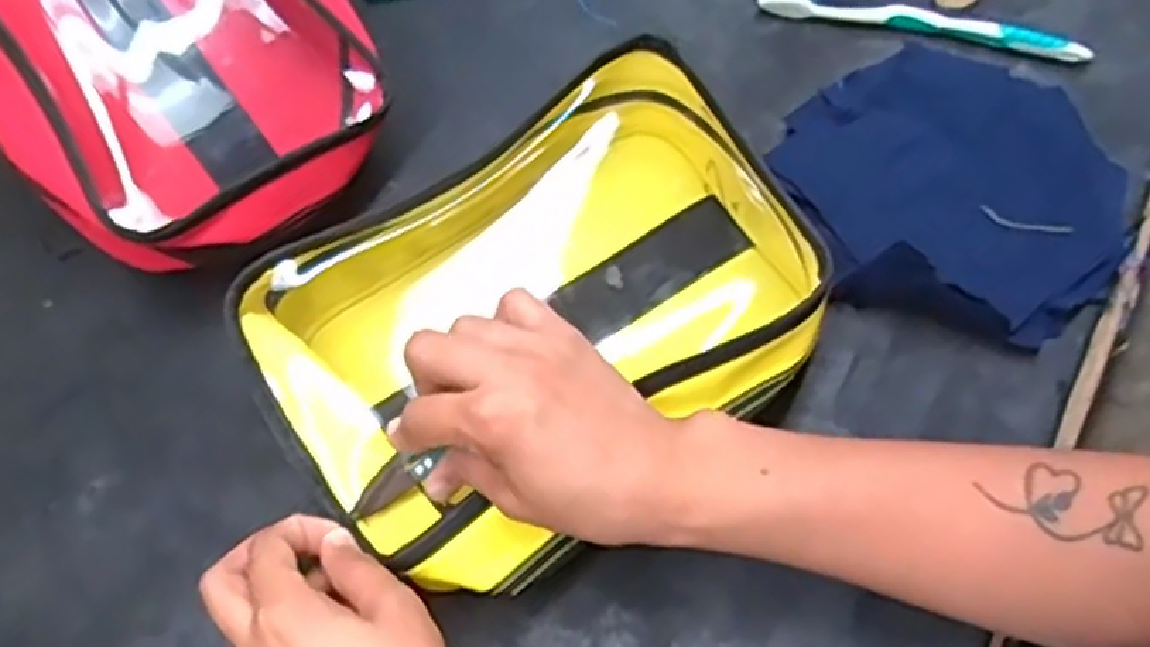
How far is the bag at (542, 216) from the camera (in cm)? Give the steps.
Edges: (314, 480), (751, 152)
Real span ≈ 25.3 cm
Span in the image = √((751 − 314)² + (480 − 152)²) = 546 px
Focal length ≈ 960 px
Depth = focal length × real span ÷ span in the image = 960 × 25.3 ÷ 546 = 44.5 cm
